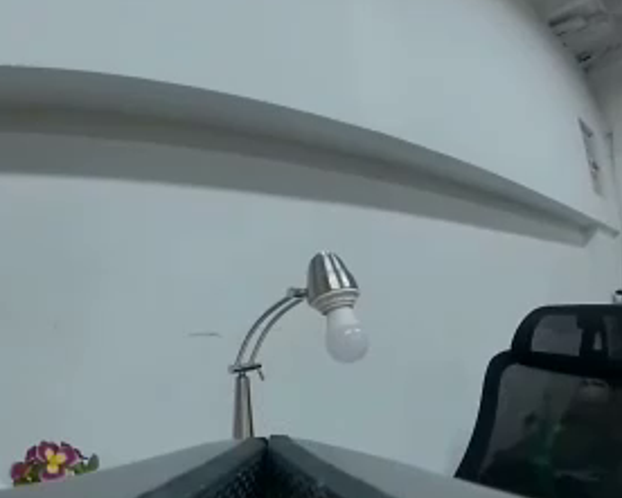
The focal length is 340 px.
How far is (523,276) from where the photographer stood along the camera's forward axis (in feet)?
5.272

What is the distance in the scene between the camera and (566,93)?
2.095m

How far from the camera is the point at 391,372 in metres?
1.030

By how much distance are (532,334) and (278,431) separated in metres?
0.725

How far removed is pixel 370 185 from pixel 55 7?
941mm

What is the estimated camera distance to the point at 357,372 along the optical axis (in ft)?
3.131

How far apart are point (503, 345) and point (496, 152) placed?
0.843 meters

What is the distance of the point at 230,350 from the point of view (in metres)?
0.760

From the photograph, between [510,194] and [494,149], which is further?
[510,194]

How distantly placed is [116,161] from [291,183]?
0.447 m

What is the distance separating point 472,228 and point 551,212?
894 millimetres

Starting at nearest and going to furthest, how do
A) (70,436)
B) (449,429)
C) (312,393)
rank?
(70,436) → (312,393) → (449,429)

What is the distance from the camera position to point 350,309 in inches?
15.05

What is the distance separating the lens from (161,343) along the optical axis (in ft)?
2.220

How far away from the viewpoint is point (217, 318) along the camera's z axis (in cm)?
75.3

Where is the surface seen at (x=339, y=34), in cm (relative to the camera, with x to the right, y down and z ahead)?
(8.9, -59.8, 88.0)

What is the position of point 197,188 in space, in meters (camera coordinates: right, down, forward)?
(-0.264, -0.146, 0.765)

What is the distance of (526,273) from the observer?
1623mm

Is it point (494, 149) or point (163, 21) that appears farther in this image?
point (494, 149)

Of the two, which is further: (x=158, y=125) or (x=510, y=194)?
(x=510, y=194)

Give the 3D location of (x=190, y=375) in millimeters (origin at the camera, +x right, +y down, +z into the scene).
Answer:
(-267, 284, 702)

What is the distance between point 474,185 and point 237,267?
106.6 centimetres

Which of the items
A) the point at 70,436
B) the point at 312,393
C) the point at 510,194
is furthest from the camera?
the point at 510,194
